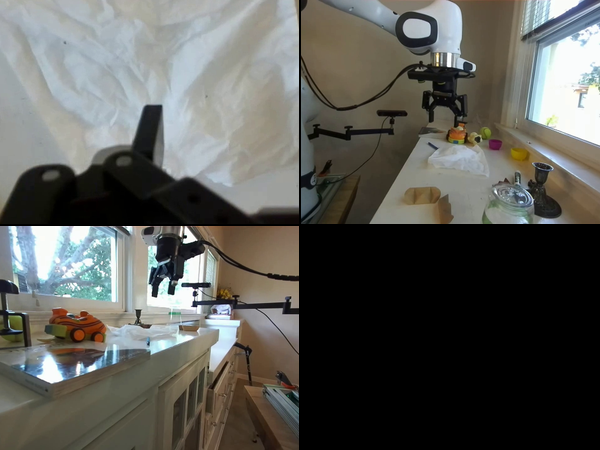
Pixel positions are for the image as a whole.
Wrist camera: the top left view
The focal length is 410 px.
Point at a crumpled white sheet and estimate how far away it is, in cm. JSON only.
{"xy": [173, 56], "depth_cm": 27.3}
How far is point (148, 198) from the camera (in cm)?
9.3
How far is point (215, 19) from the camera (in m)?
0.26
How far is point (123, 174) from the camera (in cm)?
10.9
